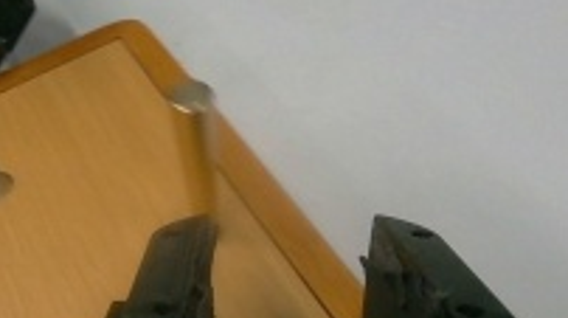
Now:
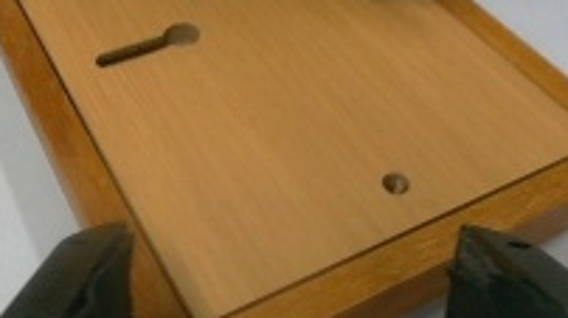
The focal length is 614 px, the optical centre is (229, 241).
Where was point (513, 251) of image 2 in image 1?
on the gripper
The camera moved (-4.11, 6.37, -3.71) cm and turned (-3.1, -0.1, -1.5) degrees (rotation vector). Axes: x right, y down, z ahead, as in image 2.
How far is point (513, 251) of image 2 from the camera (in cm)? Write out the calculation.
In image 1: it moves with the camera, so can't triangulate
Depth by eye ≈ 8.5 cm
